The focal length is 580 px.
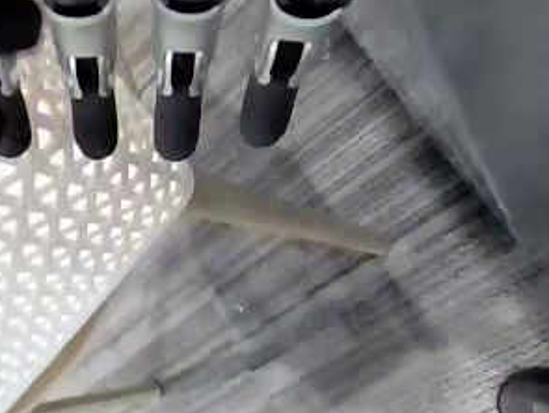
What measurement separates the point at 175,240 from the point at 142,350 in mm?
140

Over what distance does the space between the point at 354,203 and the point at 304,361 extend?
171 mm

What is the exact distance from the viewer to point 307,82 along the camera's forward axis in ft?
2.111

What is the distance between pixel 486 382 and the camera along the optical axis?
0.559 meters

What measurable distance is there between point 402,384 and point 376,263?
119 millimetres

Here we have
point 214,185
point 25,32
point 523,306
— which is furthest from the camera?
point 523,306

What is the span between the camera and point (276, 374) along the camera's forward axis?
62.1 cm

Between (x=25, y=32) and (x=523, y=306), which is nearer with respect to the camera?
(x=25, y=32)

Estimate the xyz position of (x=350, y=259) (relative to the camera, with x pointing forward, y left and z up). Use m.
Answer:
(0.608, -0.074, -0.055)

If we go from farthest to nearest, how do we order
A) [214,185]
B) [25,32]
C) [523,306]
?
[523,306] > [214,185] > [25,32]

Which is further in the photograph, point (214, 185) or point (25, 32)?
point (214, 185)

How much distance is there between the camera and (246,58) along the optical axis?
66.6cm

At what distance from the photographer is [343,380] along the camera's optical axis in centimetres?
59.8

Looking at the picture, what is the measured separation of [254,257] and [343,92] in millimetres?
191

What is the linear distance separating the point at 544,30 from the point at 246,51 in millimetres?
469

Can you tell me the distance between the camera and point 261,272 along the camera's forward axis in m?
0.636

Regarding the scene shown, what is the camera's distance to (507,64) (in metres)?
0.243

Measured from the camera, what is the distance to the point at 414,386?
1.892 ft

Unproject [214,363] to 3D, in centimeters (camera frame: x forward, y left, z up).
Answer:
(64.4, 6.6, -17.8)

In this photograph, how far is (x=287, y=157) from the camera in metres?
0.641

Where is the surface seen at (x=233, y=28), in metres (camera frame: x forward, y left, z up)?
(0.674, 0.049, 0.195)

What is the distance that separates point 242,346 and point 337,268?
13.5 cm
